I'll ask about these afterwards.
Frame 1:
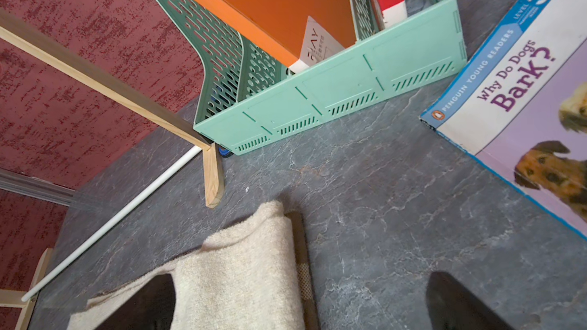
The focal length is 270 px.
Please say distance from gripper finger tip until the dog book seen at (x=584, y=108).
Looks like 250 mm.
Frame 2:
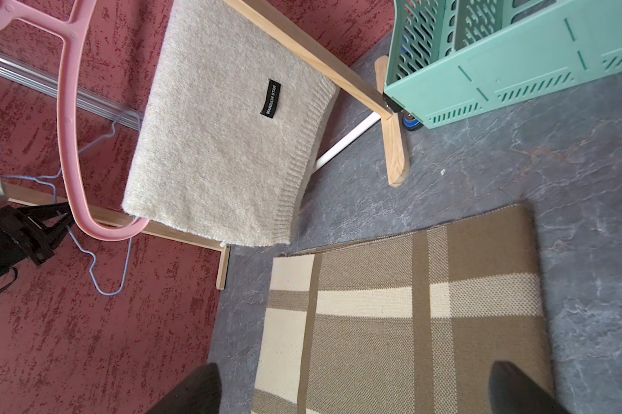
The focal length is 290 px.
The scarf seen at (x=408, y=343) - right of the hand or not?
Yes
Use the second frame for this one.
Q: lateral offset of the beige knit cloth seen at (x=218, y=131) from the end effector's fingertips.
Probably 179 mm left.
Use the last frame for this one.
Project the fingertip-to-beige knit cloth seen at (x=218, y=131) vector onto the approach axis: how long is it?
About 332 mm along the axis.
